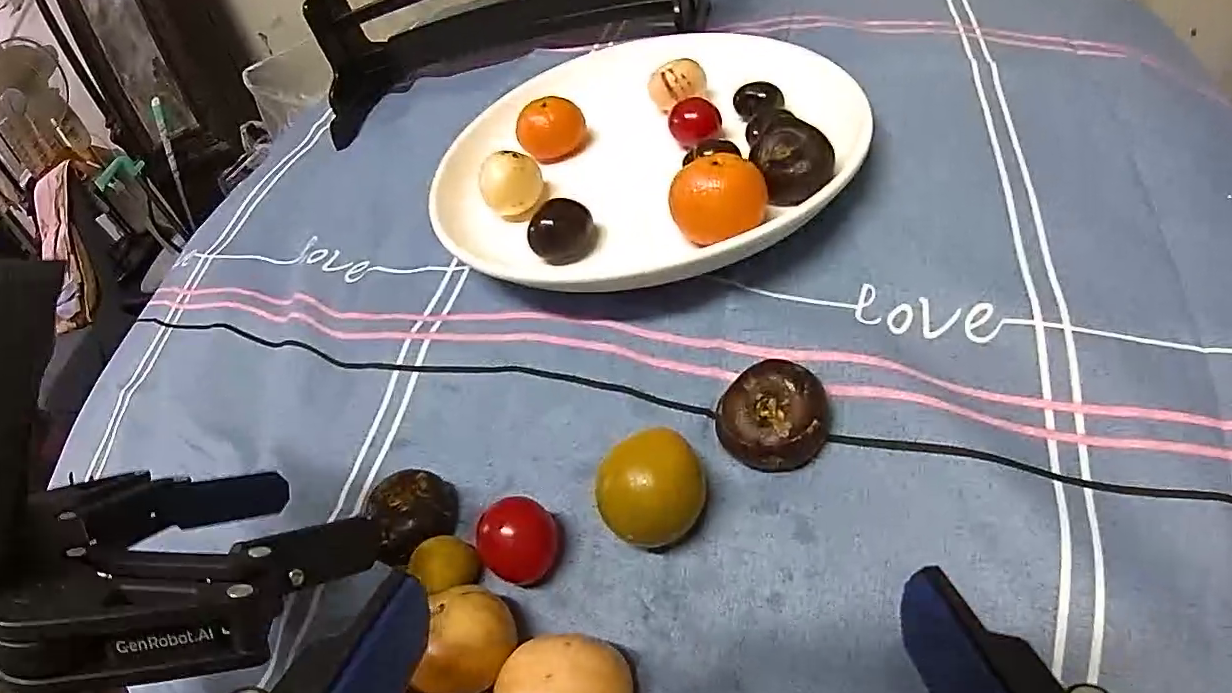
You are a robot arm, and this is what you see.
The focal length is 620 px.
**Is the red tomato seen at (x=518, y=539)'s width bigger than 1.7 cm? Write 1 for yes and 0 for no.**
1

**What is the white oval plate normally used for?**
Holding or serving food

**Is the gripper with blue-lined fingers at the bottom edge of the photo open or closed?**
The gripper is open.

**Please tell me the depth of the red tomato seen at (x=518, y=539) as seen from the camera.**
Depth: 21.1 cm.

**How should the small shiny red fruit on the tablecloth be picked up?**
Gently, without squeezing it hard

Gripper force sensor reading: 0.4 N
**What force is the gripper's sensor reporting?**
The gripper's force sensor reports 0.4 N.

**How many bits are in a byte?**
Eight bits

